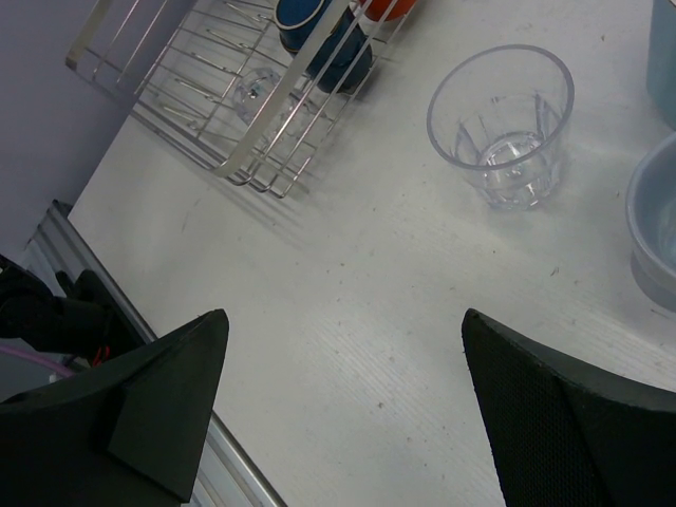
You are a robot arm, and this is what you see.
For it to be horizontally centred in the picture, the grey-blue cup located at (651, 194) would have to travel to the left.
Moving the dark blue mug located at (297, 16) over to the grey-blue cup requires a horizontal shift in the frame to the right.
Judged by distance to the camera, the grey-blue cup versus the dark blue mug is closer.
